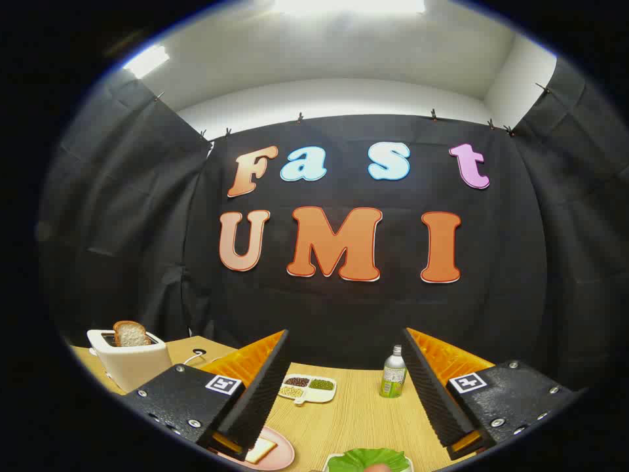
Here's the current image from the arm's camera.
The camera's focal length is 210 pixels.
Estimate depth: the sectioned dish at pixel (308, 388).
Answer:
around 17.0 inches
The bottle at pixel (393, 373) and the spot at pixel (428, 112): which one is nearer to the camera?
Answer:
the bottle at pixel (393, 373)
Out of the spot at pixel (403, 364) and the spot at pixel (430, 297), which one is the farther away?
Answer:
the spot at pixel (430, 297)
